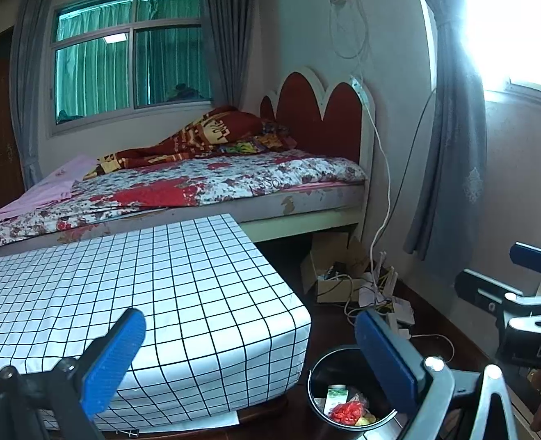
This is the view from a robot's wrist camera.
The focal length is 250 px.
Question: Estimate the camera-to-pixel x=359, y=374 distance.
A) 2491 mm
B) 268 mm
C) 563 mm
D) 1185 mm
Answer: C

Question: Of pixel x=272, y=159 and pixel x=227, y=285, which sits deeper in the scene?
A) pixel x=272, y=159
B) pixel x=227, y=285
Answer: A

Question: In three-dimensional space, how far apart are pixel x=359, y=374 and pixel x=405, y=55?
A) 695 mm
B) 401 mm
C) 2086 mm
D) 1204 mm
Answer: D

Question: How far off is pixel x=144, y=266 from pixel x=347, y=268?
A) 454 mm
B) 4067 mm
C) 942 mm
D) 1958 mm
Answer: C

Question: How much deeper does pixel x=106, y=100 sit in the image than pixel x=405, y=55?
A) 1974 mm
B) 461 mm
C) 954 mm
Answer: C

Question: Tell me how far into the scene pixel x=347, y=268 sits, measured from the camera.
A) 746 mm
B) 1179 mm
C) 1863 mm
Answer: B

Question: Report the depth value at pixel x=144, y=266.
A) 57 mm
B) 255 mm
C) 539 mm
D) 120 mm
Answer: C

